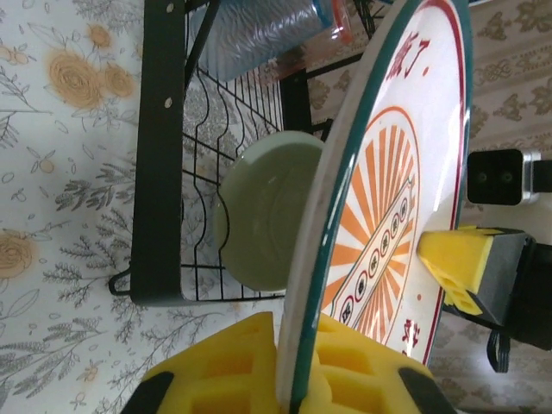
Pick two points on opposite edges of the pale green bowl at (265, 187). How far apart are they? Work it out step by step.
True size ≈ 15.2 cm
Opposite edges: (241, 282), (280, 132)
Size in pixels = sqrt((280 - 241)^2 + (282 - 132)^2) = 155 px
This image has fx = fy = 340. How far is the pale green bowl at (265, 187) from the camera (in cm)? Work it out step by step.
Distance from the camera = focal length * true size / size in pixels = 340 * 15.2 / 155 = 33.3 cm
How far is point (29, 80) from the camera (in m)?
0.23
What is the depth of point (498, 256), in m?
0.20
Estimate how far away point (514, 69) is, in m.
0.57
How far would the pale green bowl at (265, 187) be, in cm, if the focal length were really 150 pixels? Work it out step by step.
Distance from the camera = focal length * true size / size in pixels = 150 * 15.2 / 155 = 14.7 cm
